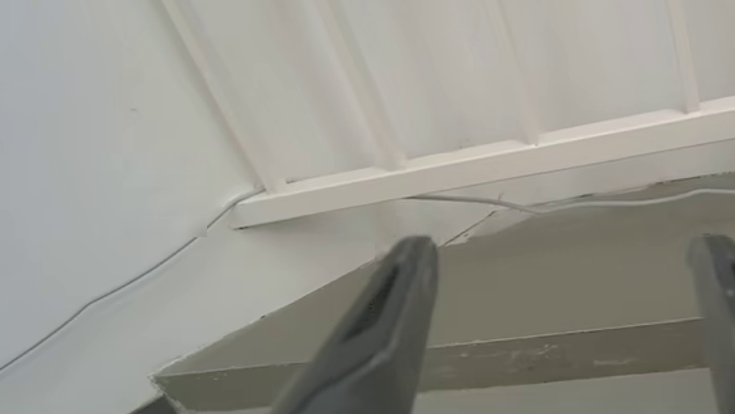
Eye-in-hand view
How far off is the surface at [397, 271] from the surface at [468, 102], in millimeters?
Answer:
That's roughly 960 millimeters.
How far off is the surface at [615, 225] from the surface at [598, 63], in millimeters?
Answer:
That's roughly 257 millimeters.
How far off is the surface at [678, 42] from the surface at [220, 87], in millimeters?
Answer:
That's roughly 572 millimeters.
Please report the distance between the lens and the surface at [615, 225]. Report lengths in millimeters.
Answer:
860 millimeters or so.
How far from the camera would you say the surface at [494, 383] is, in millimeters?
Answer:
About 788 millimeters.
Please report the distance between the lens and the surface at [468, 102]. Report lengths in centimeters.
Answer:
Its depth is about 103.1 centimeters.
